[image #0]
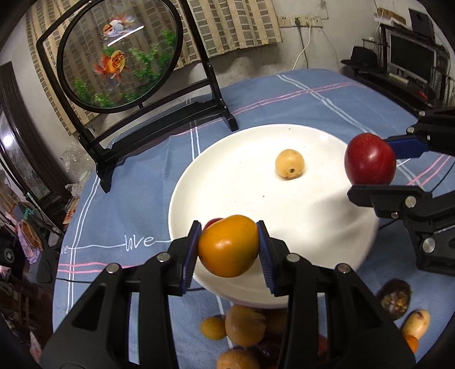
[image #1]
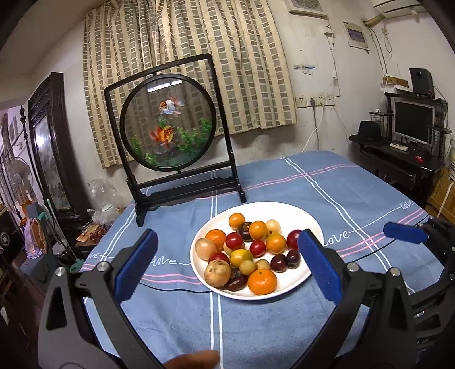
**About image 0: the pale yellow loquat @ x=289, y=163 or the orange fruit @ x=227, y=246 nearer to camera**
orange fruit

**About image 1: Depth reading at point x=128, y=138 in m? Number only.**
0.467

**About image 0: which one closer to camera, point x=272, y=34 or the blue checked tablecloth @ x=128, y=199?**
blue checked tablecloth @ x=128, y=199

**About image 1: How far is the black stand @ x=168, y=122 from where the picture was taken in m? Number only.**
0.471

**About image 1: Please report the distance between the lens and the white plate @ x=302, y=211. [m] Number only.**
0.353

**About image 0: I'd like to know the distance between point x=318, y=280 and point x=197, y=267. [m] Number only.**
0.125

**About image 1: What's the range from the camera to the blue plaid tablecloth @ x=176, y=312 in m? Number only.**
0.218

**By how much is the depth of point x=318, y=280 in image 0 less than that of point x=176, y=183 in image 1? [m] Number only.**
0.658

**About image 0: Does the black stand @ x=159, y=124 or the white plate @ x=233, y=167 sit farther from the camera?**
black stand

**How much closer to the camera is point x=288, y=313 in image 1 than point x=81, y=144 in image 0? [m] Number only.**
0.113

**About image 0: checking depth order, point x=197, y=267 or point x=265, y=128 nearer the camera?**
point x=197, y=267

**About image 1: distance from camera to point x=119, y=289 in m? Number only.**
0.057

